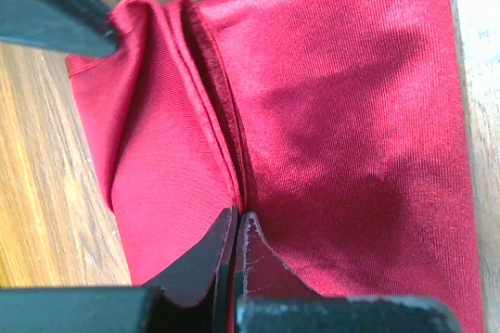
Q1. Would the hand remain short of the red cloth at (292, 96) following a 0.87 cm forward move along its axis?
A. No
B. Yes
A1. B

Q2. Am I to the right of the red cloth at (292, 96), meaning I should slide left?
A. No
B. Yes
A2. A

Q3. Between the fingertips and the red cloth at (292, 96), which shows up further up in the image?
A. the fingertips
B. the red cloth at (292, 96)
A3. B

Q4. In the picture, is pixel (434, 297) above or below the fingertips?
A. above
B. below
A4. B

